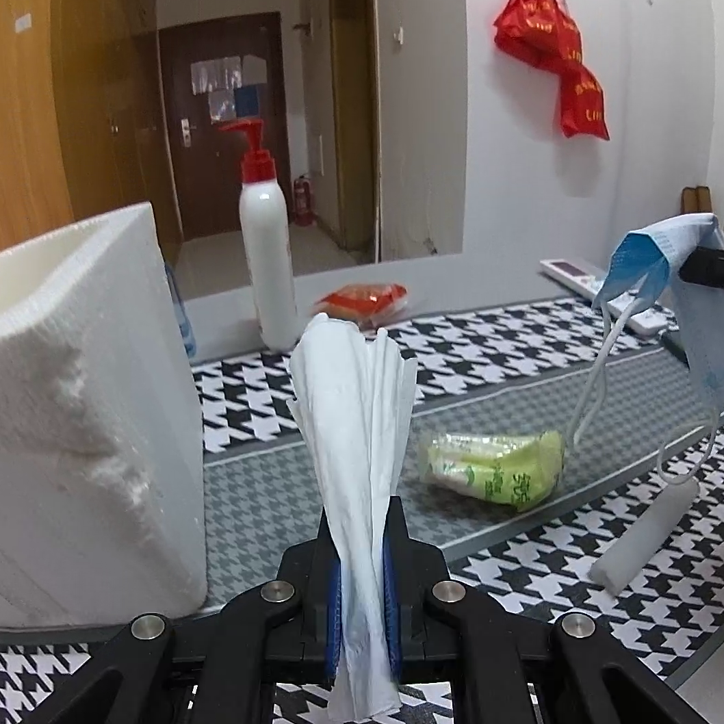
**What's the grasp width for the green packet?
[A] 2 cm [B] 1 cm [C] 6 cm [D] 4 cm**
D

**What's the depth of the white tissue at (355, 385) in this frame?
[A] 7 cm [B] 13 cm**
B

**Next: the green packet or the white foam box at (13, 438), which is closer to the camera?
[A] the white foam box [B] the green packet**
A

